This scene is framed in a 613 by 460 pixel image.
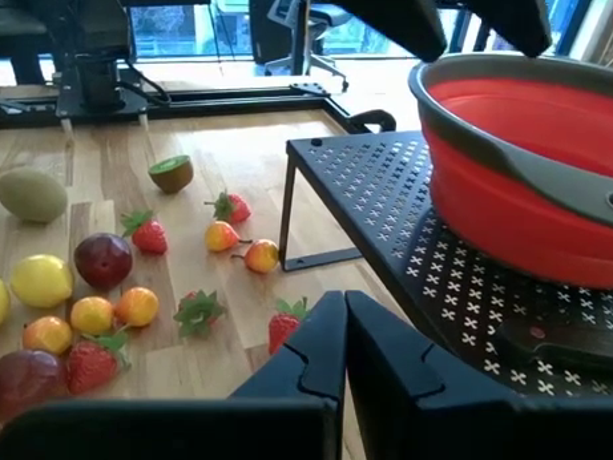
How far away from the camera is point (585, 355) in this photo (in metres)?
0.183

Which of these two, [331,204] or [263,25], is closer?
[331,204]

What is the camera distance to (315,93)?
2.612 feet

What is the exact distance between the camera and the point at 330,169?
0.318 m

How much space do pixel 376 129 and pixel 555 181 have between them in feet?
1.819

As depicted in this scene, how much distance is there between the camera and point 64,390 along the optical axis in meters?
0.283

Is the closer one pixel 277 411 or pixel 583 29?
pixel 277 411

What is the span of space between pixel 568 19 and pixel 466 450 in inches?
218.15

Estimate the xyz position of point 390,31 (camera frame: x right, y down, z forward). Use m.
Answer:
(0.035, -0.083, 0.181)

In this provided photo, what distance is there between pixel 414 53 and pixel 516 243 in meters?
0.107

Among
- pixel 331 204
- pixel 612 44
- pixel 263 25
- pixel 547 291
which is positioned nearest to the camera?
pixel 547 291

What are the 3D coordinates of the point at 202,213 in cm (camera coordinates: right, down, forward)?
(-11.8, -1.9, 49.2)

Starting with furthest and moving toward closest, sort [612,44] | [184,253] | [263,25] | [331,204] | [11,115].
[612,44] → [263,25] → [11,115] → [184,253] → [331,204]

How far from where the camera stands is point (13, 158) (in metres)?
0.549

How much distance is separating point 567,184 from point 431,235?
0.108 metres

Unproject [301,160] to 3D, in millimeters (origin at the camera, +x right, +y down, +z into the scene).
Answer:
(-4, -54, 332)

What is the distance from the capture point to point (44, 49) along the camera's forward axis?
2.852ft

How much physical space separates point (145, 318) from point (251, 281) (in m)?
0.104

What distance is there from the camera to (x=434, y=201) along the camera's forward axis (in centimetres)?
26.9

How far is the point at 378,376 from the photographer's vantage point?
0.073m

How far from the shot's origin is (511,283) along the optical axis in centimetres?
23.3

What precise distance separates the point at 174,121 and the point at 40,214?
11.63 inches

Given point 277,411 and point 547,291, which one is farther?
point 547,291
